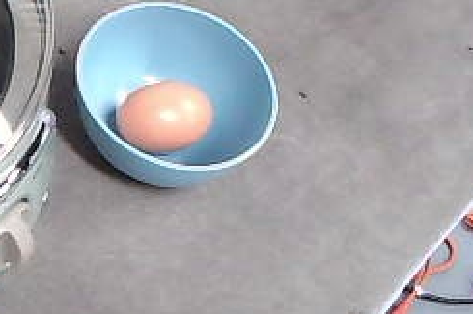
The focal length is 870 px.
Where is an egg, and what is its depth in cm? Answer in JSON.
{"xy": [165, 116], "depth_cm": 50.5}
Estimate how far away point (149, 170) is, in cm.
48.8
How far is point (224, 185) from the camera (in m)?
0.541
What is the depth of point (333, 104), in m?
0.593
